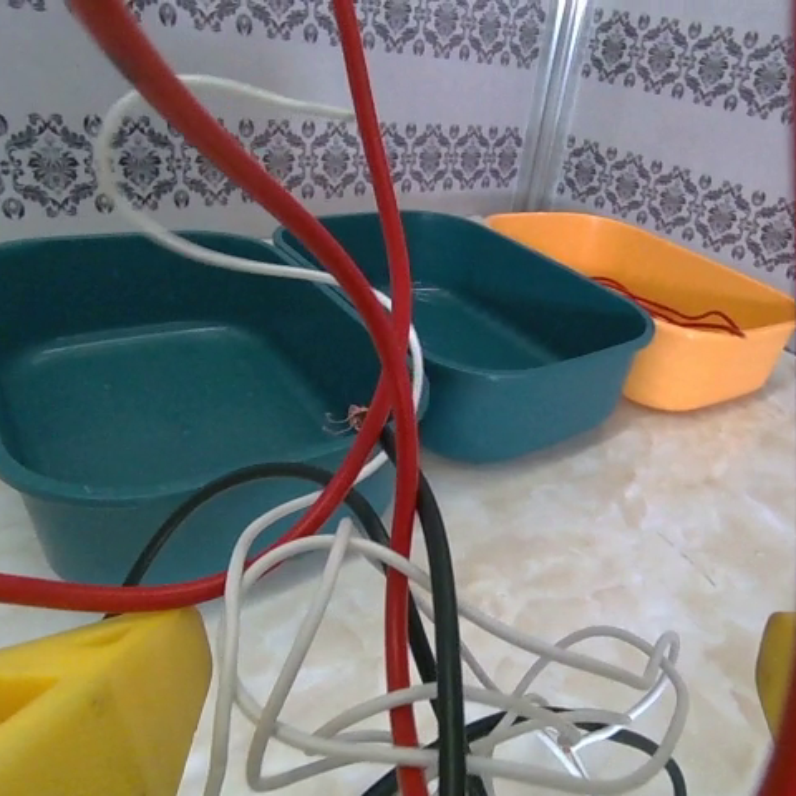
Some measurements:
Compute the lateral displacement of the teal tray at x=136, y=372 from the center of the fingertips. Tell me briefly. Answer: Best guess: 19.7 centimetres to the left.
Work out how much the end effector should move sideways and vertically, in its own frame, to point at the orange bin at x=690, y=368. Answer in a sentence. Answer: Go 12.9 centimetres to the right and 8.7 centimetres down.
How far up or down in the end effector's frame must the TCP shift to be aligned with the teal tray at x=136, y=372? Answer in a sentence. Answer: The up/down move of the end effector in its own frame that lines it up with the teal tray at x=136, y=372 is 7.4 centimetres down.
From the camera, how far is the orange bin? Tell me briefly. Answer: 40.6 centimetres, roughly.
